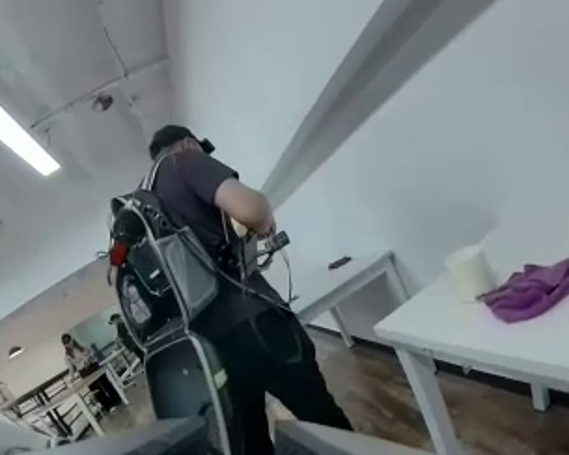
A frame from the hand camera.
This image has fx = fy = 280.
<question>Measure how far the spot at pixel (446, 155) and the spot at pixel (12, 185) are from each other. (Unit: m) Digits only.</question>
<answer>4.11</answer>
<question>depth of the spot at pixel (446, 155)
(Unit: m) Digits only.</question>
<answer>0.92</answer>
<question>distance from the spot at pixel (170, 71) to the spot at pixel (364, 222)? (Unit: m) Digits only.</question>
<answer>2.43</answer>
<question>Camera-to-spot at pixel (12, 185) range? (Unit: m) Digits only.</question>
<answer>2.51</answer>
